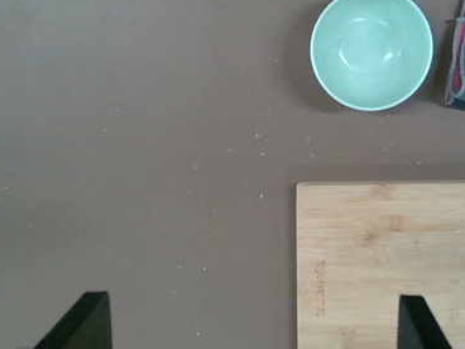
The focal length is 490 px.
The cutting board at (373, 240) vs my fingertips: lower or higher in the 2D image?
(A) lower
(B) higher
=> (B) higher
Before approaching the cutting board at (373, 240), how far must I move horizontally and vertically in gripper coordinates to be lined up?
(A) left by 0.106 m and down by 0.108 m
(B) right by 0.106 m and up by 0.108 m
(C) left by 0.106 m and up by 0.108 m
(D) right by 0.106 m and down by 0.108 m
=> (D) right by 0.106 m and down by 0.108 m
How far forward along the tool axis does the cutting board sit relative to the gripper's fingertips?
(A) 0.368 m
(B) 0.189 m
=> (A) 0.368 m
